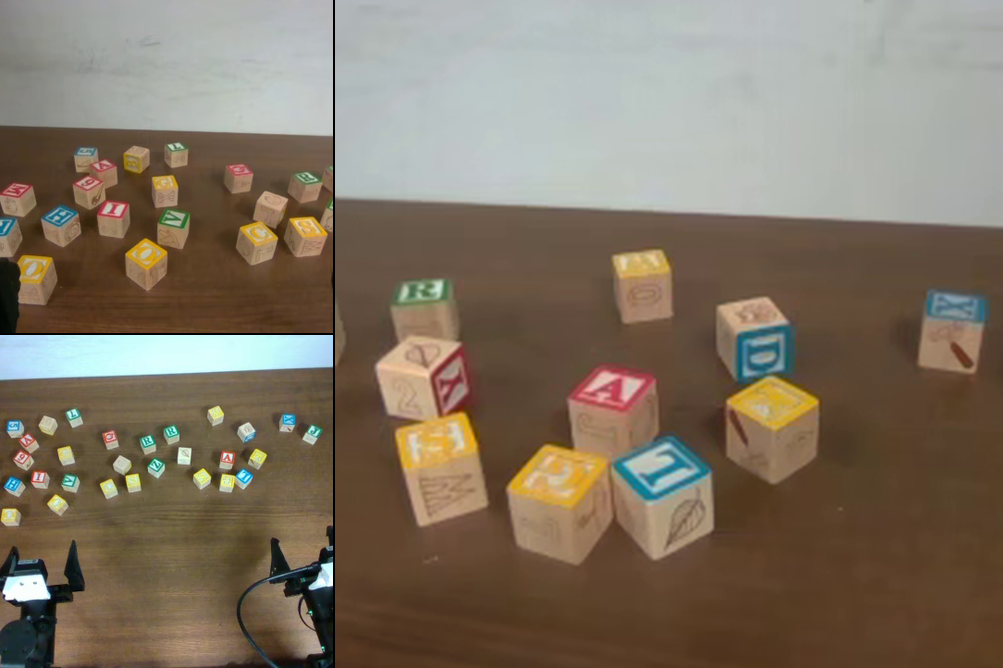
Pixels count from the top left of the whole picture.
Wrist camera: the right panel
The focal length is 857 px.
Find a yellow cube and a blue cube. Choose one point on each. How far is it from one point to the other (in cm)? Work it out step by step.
Yellow cube: at (557, 490), depth: about 33.1 cm
Blue cube: at (662, 490), depth: about 33.0 cm
Gap across the image: about 4.1 cm
Depth gap = 33.1 - 33.0 = 0.1 cm
Distance = sqrt(gap across the image^2 + depth gap^2) = sqrt(4.1^2 + 0.1^2) = 4.1 cm
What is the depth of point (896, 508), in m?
0.363
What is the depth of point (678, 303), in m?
0.529
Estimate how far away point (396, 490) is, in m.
0.378
